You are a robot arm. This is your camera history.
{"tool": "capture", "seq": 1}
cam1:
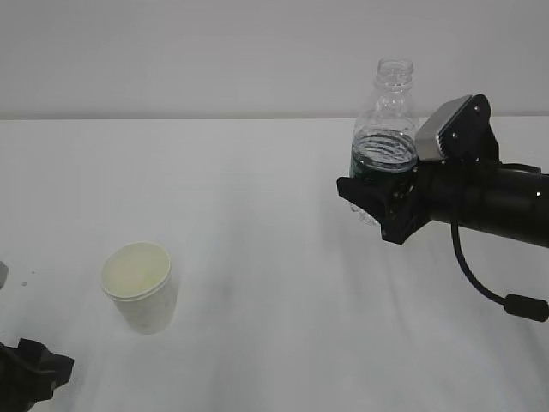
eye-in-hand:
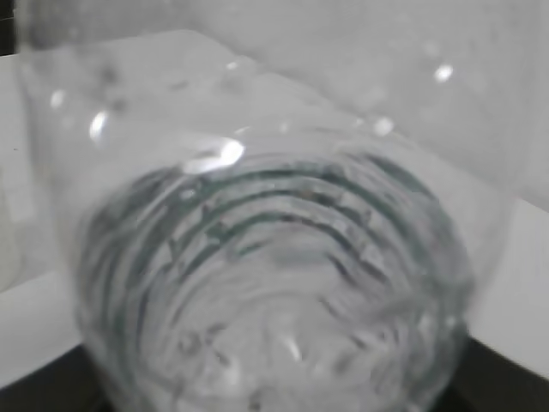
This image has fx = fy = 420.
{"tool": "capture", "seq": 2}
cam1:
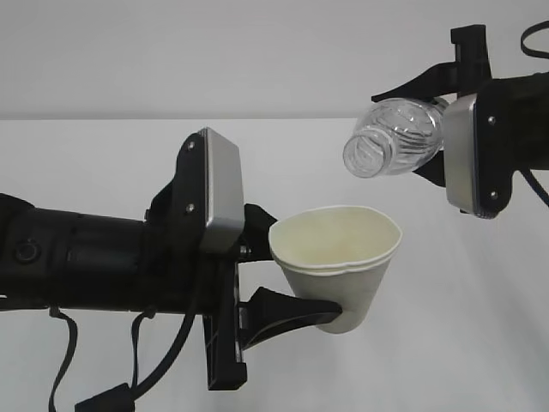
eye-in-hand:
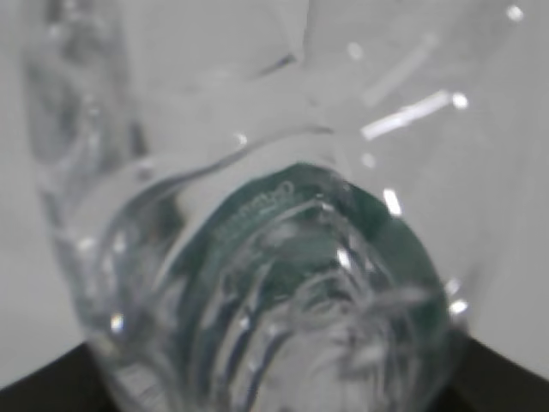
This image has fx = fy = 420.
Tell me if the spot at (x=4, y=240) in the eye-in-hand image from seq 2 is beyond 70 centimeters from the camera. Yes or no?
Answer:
no
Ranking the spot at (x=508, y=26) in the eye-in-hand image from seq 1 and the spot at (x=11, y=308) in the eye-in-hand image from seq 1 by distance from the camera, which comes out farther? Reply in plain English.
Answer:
Between the spot at (x=11, y=308) in the eye-in-hand image from seq 1 and the spot at (x=508, y=26) in the eye-in-hand image from seq 1, the one that lies farther from the camera is the spot at (x=508, y=26) in the eye-in-hand image from seq 1.
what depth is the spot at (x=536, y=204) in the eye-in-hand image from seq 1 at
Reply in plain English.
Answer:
The spot at (x=536, y=204) in the eye-in-hand image from seq 1 lies at roughly 42 centimeters from the camera.
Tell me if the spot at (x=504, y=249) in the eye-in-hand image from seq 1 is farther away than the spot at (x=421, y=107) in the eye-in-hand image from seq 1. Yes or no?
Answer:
no
